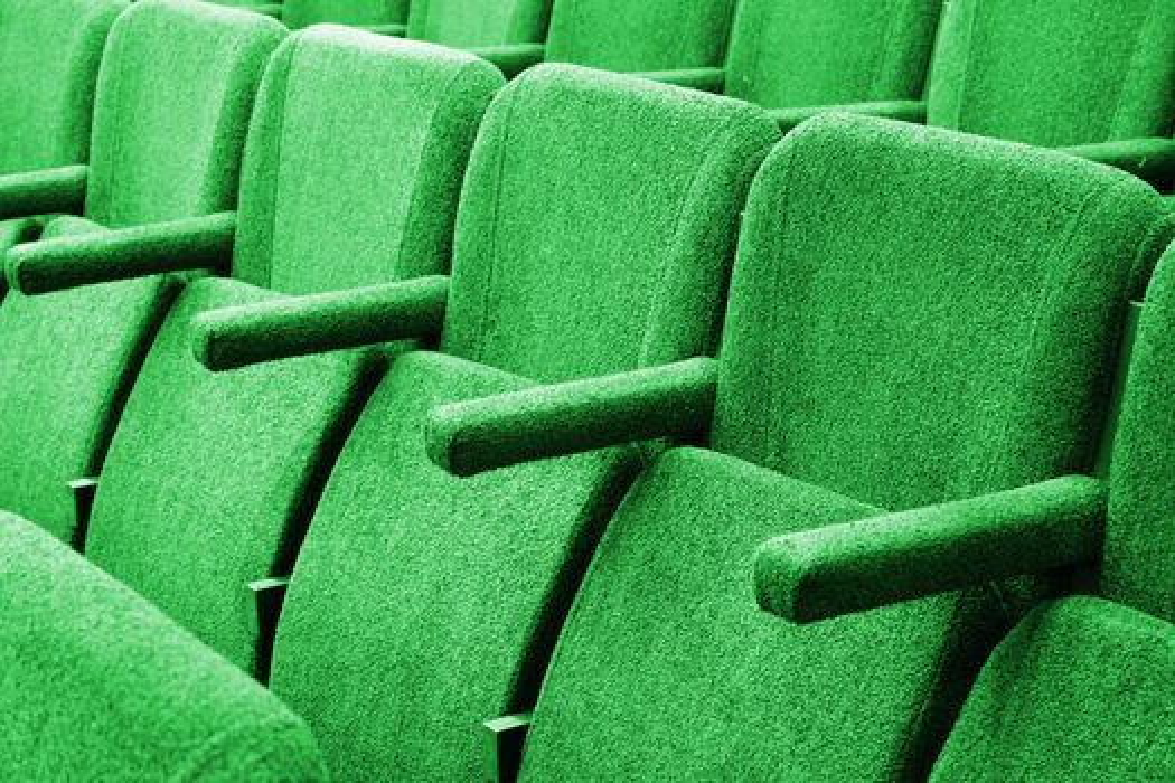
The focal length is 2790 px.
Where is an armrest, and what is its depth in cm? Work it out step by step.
Pixel: (929, 549)
Edges: (755, 589), (1104, 513)
Apparent size = √((1104 − 755)² + (589 − 513)²) = 357 px
Physical size ≈ 34.9 cm
Depth = focal length × physical size / apparent size = 2790 × 34.9 / 357 = 272.7 cm
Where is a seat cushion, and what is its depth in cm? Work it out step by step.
Pixel: (220, 475)
Edges: (171, 614), (269, 296)
Apparent size = √((269 − 171)² + (614 − 296)²) = 333 px
Physical size ≈ 43.5 cm
Depth = focal length × physical size / apparent size = 2790 × 43.5 / 333 = 364.5 cm
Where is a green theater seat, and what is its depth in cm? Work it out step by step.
Pixel: (289, 238)
Edges: (160, 605), (406, 41)
Apparent size = √((406 − 160)² + (605 − 41)²) = 615 px
Physical size ≈ 81.7 cm
Depth = focal length × physical size / apparent size = 2790 × 81.7 / 615 = 370.6 cm
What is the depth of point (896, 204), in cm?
298.4
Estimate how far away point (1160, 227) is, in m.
2.805
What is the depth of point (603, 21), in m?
4.886
